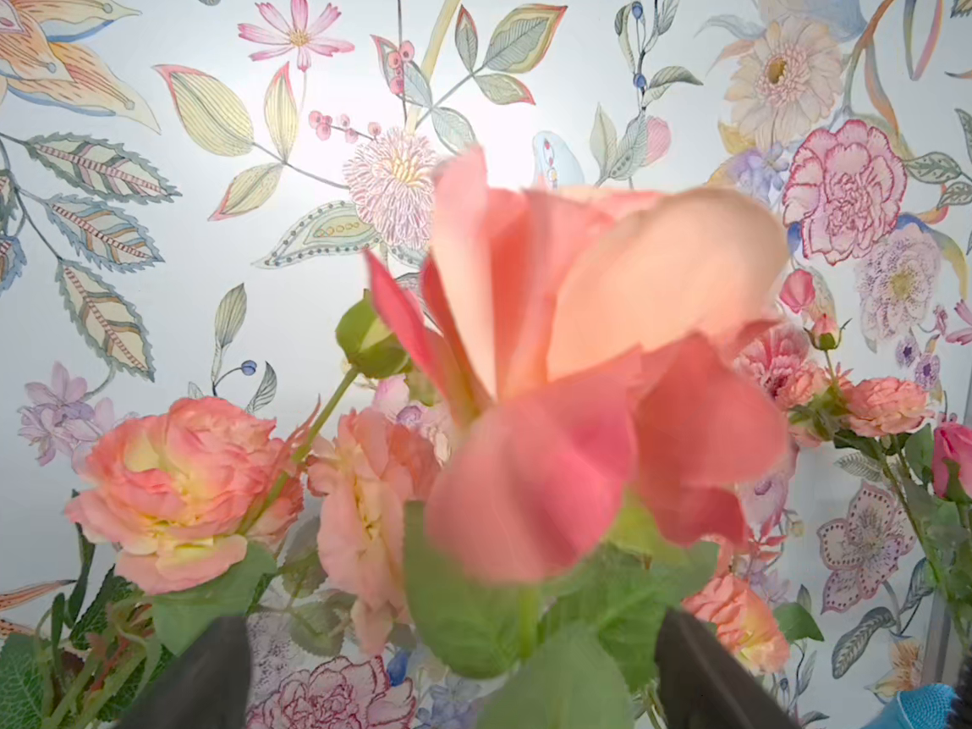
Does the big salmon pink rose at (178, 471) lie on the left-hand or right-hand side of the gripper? Left
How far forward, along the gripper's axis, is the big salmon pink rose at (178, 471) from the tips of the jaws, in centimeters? 8.4 centimeters
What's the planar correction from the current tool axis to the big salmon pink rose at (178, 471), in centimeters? Left by 9.0 centimeters, down by 3.5 centimeters
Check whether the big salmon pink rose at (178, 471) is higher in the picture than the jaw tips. Yes
